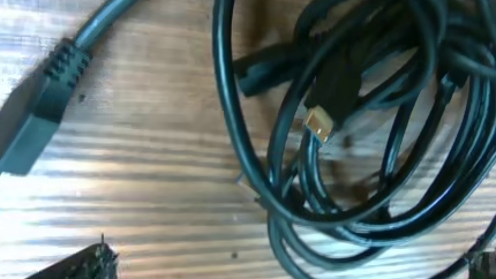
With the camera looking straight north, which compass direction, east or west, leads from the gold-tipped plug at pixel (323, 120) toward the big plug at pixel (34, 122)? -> West
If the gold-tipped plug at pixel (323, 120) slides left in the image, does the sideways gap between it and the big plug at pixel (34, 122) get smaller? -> Yes
